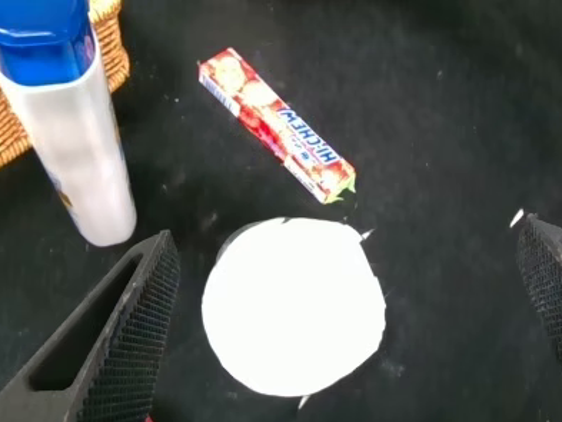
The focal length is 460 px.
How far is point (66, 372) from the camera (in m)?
0.079
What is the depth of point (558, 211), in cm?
37.2
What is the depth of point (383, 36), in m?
0.386
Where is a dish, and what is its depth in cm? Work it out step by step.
Location: (295, 303)
Edges: (207, 339), (376, 277)
Size in pixels = sqrt((376 - 207)^2 + (339 - 277)^2) = 180 px
Actual size ≈ 10.3 cm
Depth = focal length * actual size / size in pixels = 460 * 10.3 / 180 = 26.3 cm
